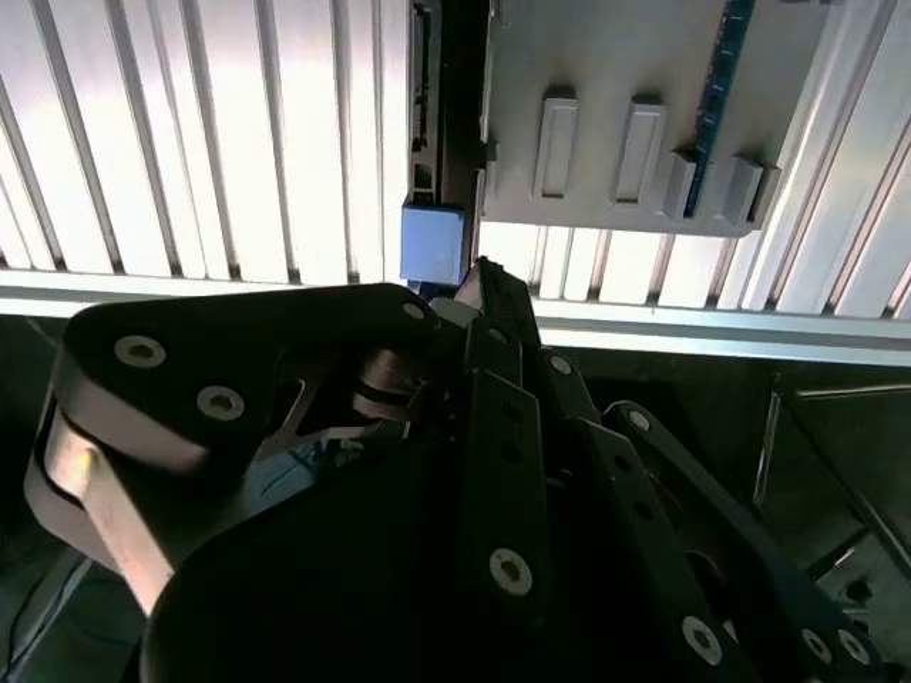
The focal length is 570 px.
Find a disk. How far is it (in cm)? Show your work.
Pixel: (433, 244)
Edge pixels: (432, 283), (434, 206)
Span in the image = sqrt((434 - 432)^2 + (283 - 206)^2) = 77 px
Physical span ≈ 2.7 cm
Distance = focal length * physical span / span in the image = 570 * 2.7 / 77 = 20.0 cm
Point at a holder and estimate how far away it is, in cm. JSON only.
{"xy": [611, 86], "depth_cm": 29.4}
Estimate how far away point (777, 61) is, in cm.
28.8
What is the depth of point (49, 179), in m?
0.342
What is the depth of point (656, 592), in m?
0.070
